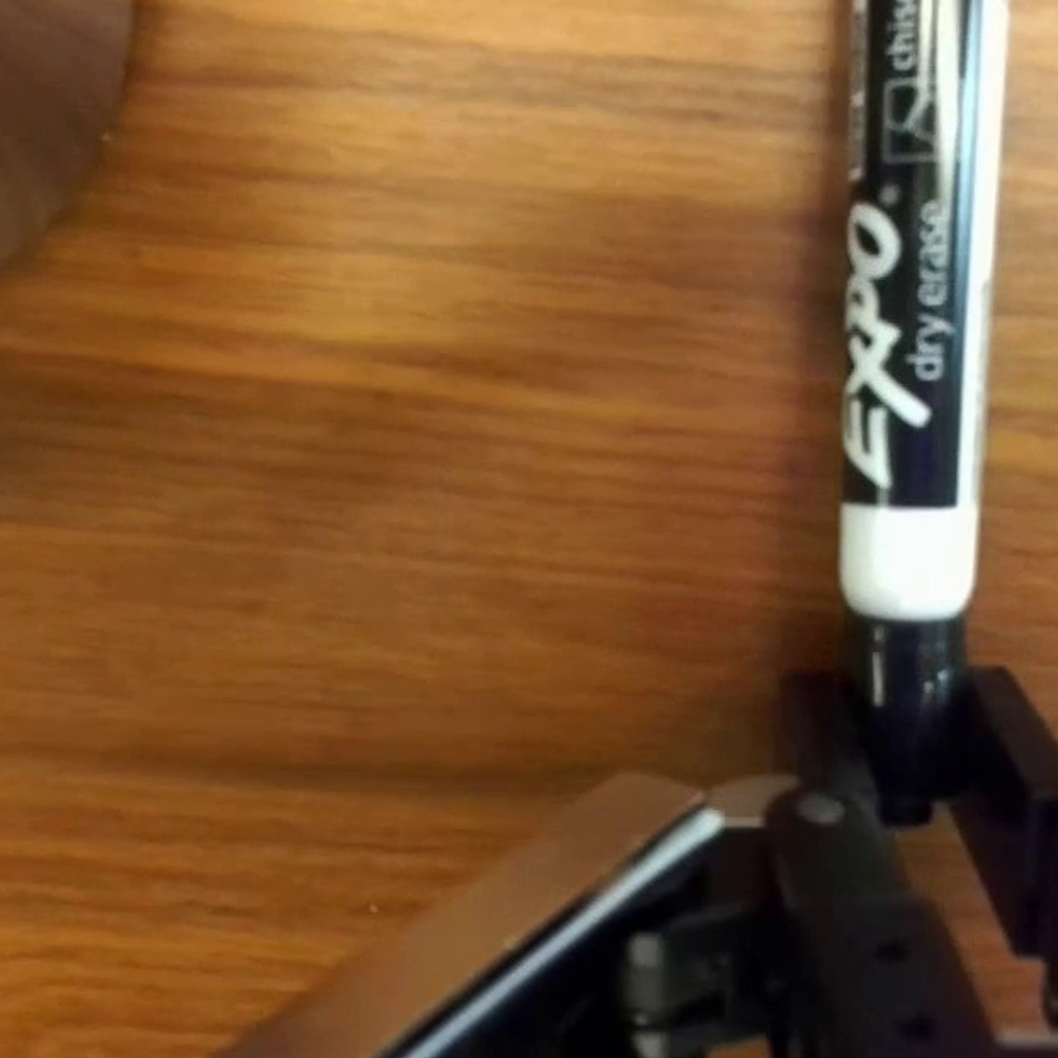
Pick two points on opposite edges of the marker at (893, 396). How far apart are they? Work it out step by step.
Physical size ≈ 1.7 cm
Edges: (844, 394), (985, 400)
Size in the image = √((985 − 844)² + (400 − 394)²) = 141 px
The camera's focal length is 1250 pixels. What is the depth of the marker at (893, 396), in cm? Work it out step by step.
Depth = focal length × physical size / size in the image = 1250 × 1.7 / 141 = 15.1 cm
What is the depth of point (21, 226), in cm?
15.9
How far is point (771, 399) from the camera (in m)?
0.17
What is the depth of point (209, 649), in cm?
18.1
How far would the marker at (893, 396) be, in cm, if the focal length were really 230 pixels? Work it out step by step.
Depth = focal length × physical size / size in the image = 230 × 1.7 / 141 = 2.8 cm
